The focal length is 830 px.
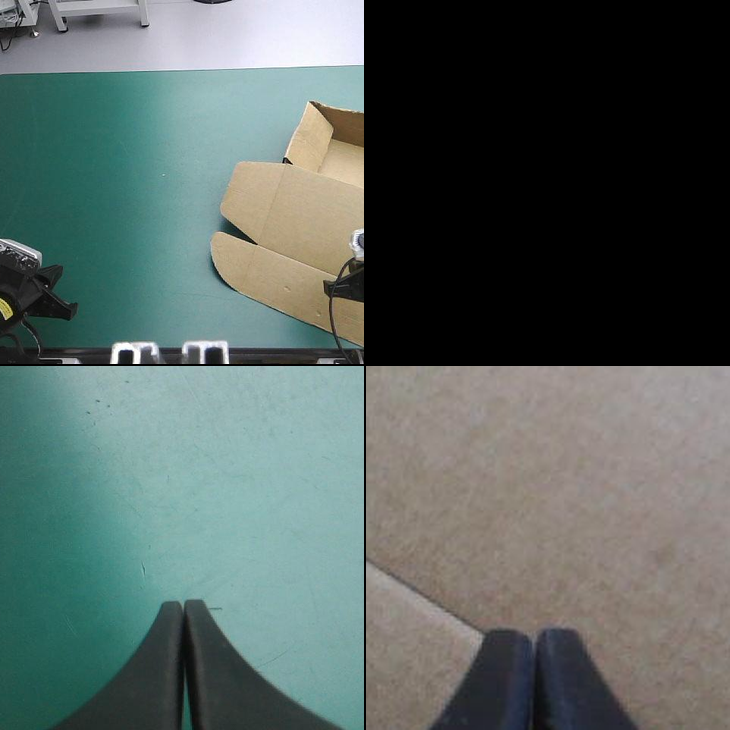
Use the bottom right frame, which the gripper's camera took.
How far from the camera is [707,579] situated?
0.198 metres

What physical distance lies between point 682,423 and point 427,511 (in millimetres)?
67

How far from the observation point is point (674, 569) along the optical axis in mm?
199

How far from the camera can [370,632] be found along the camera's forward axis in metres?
0.217

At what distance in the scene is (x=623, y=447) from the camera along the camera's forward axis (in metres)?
0.200

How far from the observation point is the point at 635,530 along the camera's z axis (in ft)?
0.658

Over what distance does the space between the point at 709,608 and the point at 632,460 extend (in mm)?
39

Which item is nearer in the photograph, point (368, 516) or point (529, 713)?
point (529, 713)

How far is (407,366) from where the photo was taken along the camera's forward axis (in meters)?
0.208

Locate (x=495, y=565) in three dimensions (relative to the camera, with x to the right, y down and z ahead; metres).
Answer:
(-0.013, 0.004, 0.207)

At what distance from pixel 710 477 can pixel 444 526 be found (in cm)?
6.7

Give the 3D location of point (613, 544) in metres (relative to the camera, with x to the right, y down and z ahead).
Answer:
(0.016, -0.001, 0.201)

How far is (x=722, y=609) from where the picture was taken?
0.198 metres

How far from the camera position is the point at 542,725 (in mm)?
98

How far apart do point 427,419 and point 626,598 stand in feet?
0.220

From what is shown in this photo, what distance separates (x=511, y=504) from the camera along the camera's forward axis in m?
0.205

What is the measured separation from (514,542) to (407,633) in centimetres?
3.7

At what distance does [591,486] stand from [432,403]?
0.046 m

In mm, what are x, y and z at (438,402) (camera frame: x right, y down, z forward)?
(-28, -37, 207)

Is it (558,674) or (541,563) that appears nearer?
(558,674)
